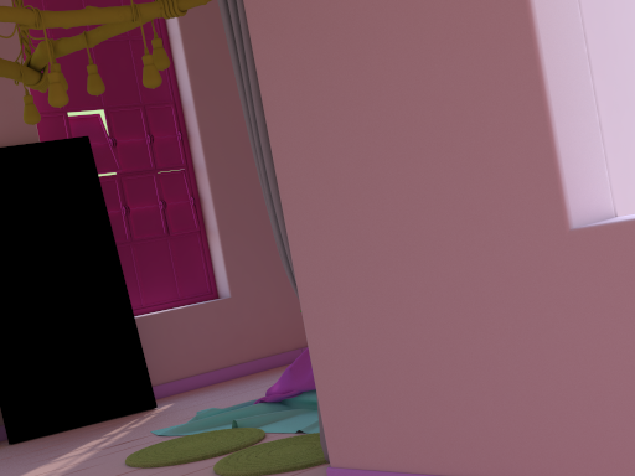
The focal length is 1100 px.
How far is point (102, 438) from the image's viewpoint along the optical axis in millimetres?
7380

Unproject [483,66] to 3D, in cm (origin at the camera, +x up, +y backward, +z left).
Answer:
(55, -356, -53)

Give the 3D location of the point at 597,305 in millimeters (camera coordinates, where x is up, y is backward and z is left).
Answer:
(-206, -3339, -847)

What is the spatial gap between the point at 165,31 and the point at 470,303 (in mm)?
6675

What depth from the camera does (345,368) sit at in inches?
170

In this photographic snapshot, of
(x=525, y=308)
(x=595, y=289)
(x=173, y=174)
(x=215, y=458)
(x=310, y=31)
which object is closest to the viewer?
(x=595, y=289)

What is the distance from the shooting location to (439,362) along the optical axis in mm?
3900

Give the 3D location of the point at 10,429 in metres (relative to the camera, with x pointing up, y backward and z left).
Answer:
(-1.39, -7.89, 2.23)

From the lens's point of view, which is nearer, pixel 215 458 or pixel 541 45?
pixel 541 45

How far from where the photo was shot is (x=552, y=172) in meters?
3.40

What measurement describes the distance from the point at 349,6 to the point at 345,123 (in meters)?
0.42

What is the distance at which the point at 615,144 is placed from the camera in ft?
12.1

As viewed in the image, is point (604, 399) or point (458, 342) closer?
point (604, 399)

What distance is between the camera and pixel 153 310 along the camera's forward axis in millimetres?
9390

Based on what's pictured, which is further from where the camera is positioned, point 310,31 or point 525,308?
point 310,31

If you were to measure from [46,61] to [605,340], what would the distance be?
4365 mm

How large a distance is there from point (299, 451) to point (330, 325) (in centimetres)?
128

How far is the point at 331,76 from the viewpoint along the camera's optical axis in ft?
13.6

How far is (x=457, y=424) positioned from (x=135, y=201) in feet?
19.7

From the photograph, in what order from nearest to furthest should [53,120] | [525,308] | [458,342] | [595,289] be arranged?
[595,289] < [525,308] < [458,342] < [53,120]

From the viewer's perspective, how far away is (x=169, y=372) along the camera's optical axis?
9.19m

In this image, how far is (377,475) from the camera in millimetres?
4230

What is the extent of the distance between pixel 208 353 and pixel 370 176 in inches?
222
